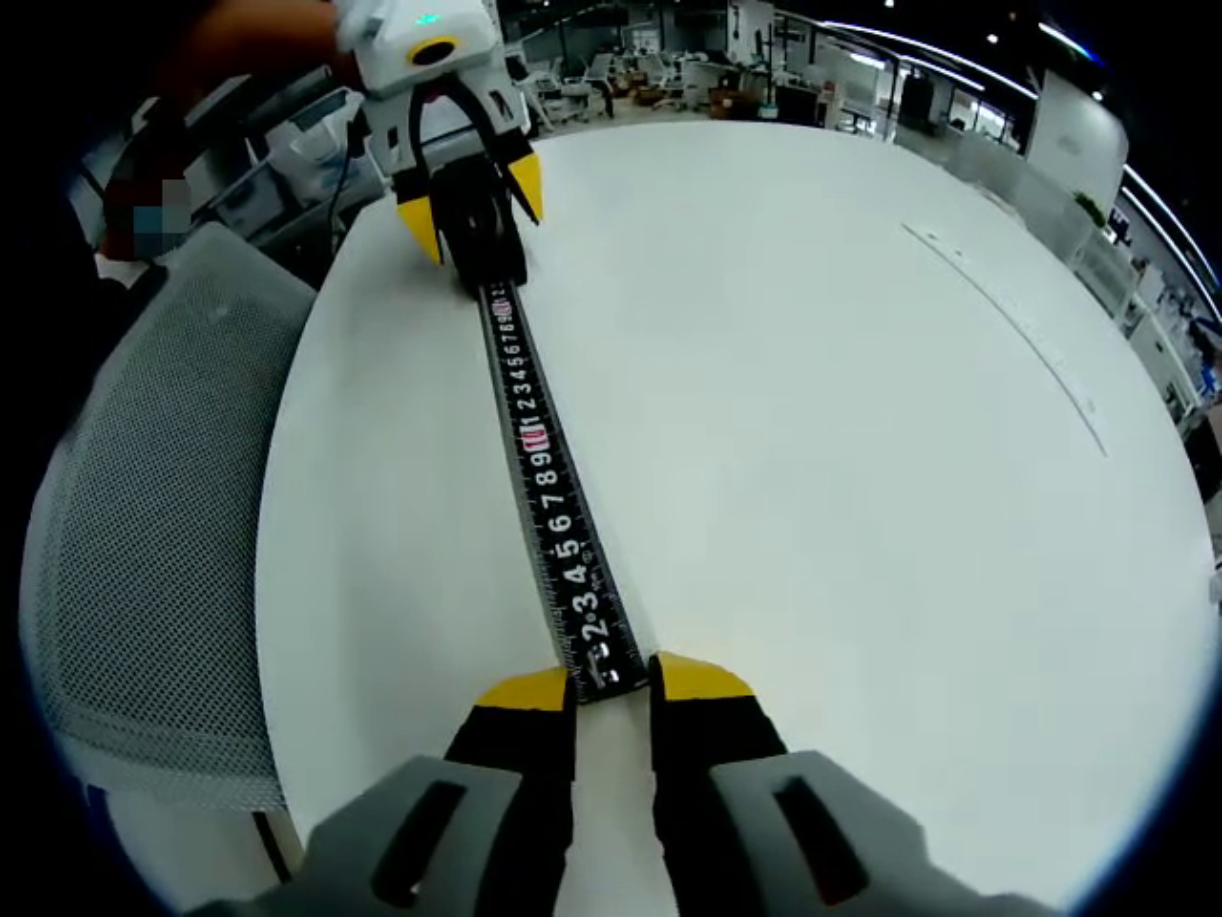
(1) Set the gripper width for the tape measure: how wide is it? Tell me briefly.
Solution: A gripper closing on the tape measure needs an opening of about 1.0 inches.
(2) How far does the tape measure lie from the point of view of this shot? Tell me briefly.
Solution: Relative to the camera, the tape measure sits at a depth of 4.7 inches.
